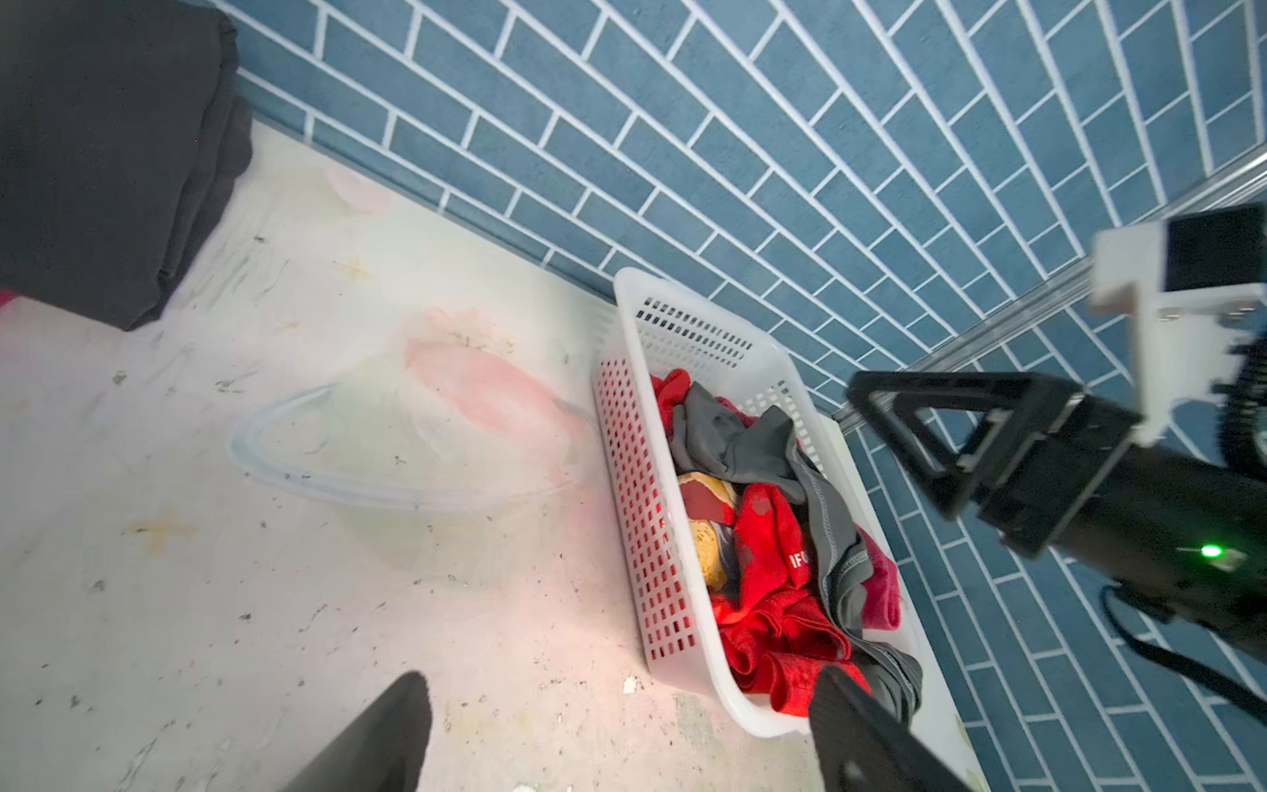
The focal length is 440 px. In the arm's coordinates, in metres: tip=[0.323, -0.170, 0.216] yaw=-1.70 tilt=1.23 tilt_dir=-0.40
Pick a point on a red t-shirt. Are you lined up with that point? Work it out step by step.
Red t-shirt: at (767, 549)
Where the gripper would land if lowered straight down: (363, 762)
Offset right in the picture: about 0.226 m
Offset up in the picture: about 0.127 m
Picture right, in the arm's axes = (cos(yaw), sin(yaw)) = (cos(-1.70), sin(-1.70)) = (-0.129, -0.992)
Picture up, in the arm's axes = (-sin(yaw), cos(yaw)) = (0.992, -0.129)
Move = offset right * picture right + offset up * picture up = 0.226 * (-0.129, -0.992) + 0.127 * (0.992, -0.129) = (0.097, -0.241) m
Target = tip + move = (0.323, -0.170) + (0.097, -0.241) = (0.420, -0.411) m
Distance to move = sqrt(0.097^2 + (-0.241)^2) = 0.260 m
Lined up (within 0.02 m)? 0.260 >= 0.02, so no
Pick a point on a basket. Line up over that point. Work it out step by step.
Basket: at (621, 440)
Where the gripper would land if lowered straight down: (363, 762)
Offset right in the picture: about 0.131 m
Offset up in the picture: about 0.219 m
Picture right, in the arm's axes = (cos(yaw), sin(yaw)) = (cos(-1.70), sin(-1.70)) = (-0.129, -0.992)
Picture up, in the arm's axes = (-sin(yaw), cos(yaw)) = (0.992, -0.129)
Move = offset right * picture right + offset up * picture up = 0.131 * (-0.129, -0.992) + 0.219 * (0.992, -0.129) = (0.200, -0.158) m
Target = tip + move = (0.323, -0.170) + (0.200, -0.158) = (0.523, -0.328) m
Distance to move = sqrt(0.200^2 + (-0.158)^2) = 0.255 m
Lined up already (within 0.02 m)? 0.255 >= 0.02, so no
